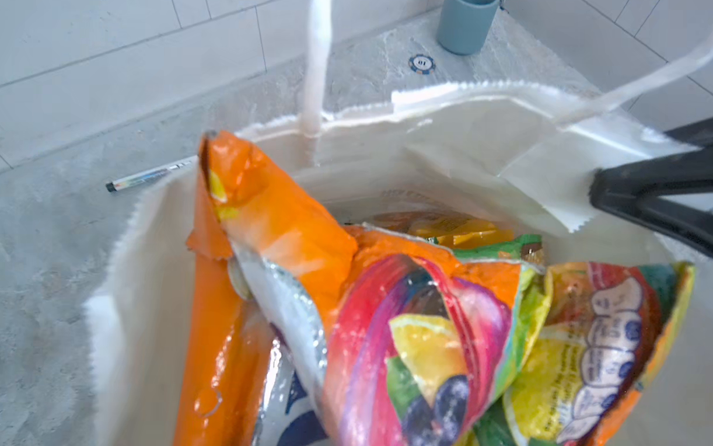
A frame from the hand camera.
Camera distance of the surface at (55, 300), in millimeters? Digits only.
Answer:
385
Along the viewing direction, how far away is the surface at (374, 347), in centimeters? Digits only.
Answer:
7.7
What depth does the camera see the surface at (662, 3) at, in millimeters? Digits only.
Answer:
581
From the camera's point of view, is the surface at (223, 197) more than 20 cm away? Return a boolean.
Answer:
False
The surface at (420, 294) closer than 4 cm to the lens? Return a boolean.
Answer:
False
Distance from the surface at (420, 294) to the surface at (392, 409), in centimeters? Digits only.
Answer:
2.2
